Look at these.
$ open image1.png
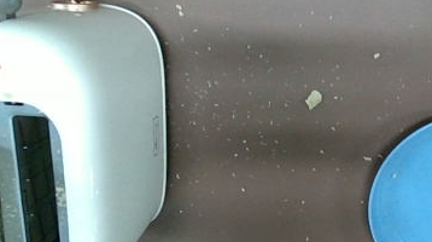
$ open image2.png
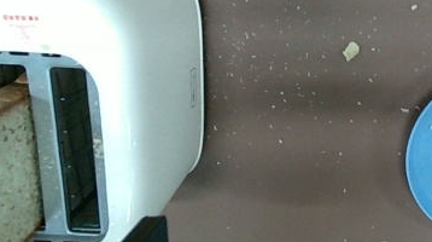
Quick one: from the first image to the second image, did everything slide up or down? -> up
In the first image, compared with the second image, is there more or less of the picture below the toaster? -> less
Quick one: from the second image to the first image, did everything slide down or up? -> down
